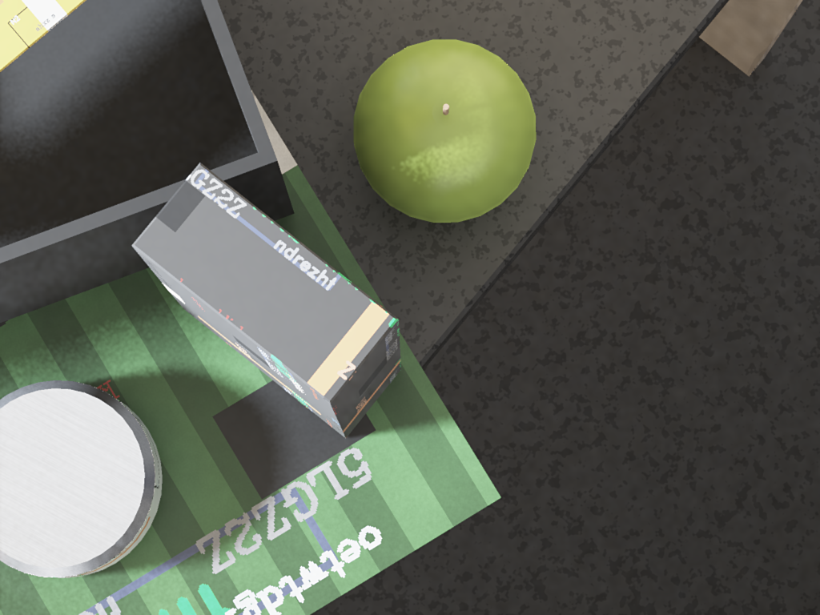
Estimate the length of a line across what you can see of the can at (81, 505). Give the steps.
Physical size ≈ 8.3 cm
Edge pixels: (81, 383), (81, 576)
Apparent size = 576 - 383 = 193 px
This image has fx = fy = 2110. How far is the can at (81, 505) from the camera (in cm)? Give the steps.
Distance from the camera = focal length × physical size / apparent size = 2110 × 8.3 / 193 = 90.7 cm
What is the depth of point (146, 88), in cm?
96.3
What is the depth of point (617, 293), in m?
1.65
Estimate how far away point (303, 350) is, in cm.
77.0
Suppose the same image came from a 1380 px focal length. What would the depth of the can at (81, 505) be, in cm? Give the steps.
Distance from the camera = focal length × physical size / apparent size = 1380 × 8.3 / 193 = 59.3 cm
